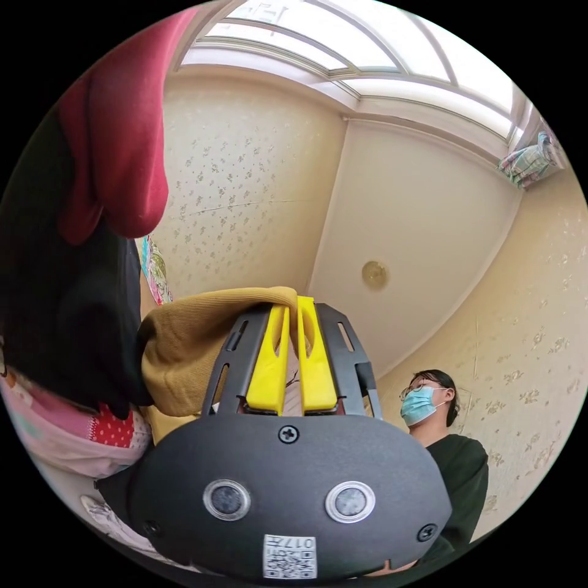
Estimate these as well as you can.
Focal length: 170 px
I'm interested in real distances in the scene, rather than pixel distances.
distance from pixel 392,162 to pixel 403,242	1.11 m
pixel 196,259 z distance from camera	1.77 m
distance from camera to pixel 427,270	2.01 m
